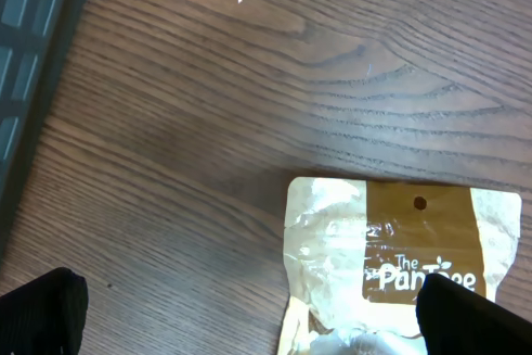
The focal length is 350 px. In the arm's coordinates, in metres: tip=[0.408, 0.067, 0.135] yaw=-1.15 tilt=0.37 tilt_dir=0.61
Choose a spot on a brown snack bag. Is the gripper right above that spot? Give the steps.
Brown snack bag: at (377, 233)
Spot straight below the gripper: (261, 195)
Gap right in the picture ≈ 0.064 m
Gap up in the picture ≈ -0.011 m
Picture right, in the arm's axes = (cos(yaw), sin(yaw)) = (cos(-1.15), sin(-1.15)) = (0.408, -0.913)
Picture up, in the arm's axes = (-sin(yaw), cos(yaw)) = (0.913, 0.408)
Move = gap right × picture right + gap up × picture up = 0.064 × (0.408, -0.913) + (-0.011) × (0.913, 0.408) = (0.016, -0.063) m
Target = tip + move = (0.408, 0.067) + (0.016, -0.063) = (0.424, 0.004) m
Length of the move = √(0.016² + (-0.063)²) = 0.065 m
Lined up (within 0.02 m)? 0.065 ≥ 0.02, so no
